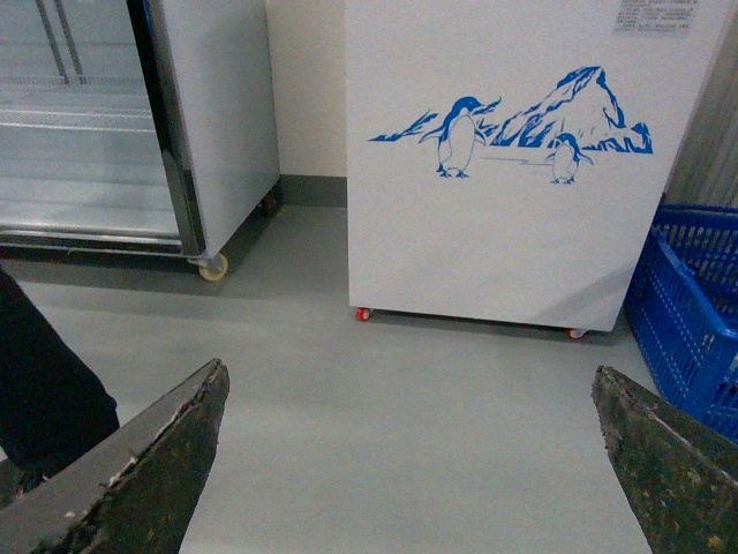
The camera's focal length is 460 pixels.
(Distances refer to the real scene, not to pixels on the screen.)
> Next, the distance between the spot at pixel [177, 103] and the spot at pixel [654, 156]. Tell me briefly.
Looks like 77.5 cm.
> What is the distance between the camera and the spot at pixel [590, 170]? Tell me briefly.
The depth is 70.8 cm.
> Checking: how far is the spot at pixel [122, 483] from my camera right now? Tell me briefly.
6.5 cm or so.
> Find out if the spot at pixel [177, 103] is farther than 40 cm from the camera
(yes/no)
Yes.
